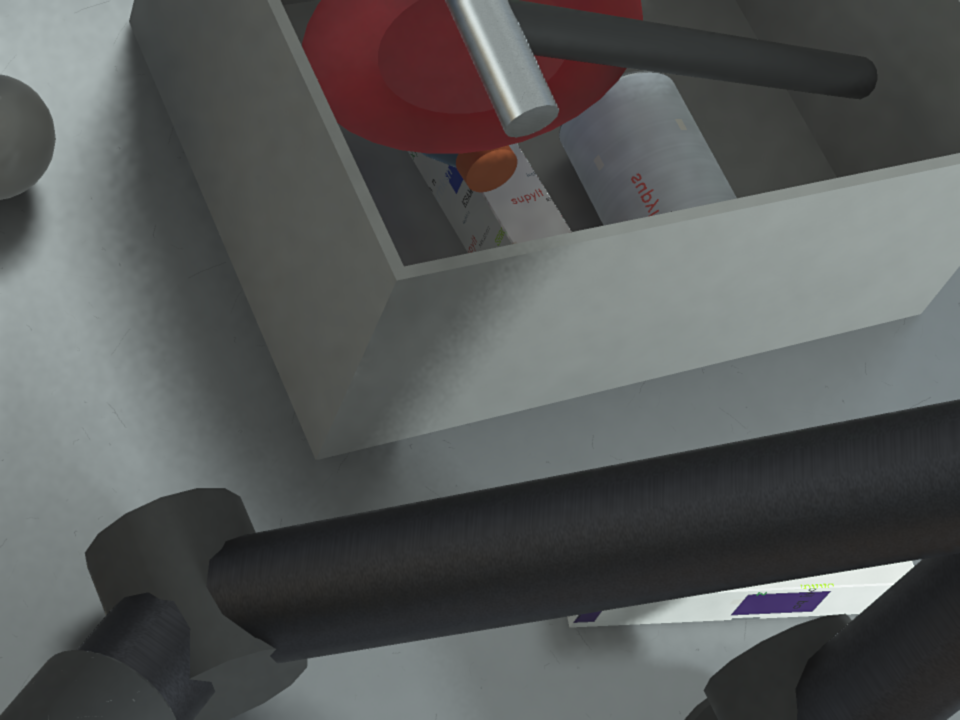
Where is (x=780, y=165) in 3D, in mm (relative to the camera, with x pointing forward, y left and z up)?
(1375, -184, 119)

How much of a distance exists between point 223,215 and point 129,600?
279mm

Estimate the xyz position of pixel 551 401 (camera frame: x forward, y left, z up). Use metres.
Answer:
(1.232, -0.039, -0.023)

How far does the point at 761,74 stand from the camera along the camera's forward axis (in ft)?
3.934

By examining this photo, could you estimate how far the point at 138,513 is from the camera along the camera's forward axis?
40.45 inches

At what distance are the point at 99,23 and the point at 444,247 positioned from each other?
0.781 feet

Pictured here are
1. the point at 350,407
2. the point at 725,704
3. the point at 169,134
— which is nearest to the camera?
the point at 725,704

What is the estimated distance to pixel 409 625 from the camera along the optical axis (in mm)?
981

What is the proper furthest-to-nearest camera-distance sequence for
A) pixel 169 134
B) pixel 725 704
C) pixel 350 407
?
pixel 169 134
pixel 350 407
pixel 725 704

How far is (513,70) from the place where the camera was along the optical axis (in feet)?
3.344

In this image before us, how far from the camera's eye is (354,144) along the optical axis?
50.74 inches

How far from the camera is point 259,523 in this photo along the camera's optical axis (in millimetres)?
1143

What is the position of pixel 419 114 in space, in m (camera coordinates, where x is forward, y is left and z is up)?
(1.152, 0.031, 0.126)

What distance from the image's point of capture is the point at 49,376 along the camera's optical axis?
115.4cm

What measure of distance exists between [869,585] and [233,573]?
1.194 ft

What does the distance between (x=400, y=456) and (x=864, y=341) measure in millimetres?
307

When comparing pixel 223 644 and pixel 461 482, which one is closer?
pixel 223 644

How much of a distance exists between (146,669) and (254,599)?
0.057 metres

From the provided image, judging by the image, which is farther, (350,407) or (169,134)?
(169,134)

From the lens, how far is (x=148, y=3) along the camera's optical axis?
4.129 ft

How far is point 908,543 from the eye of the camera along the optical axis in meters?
0.893

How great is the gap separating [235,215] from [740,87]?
36.6 cm

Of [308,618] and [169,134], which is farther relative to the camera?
[169,134]
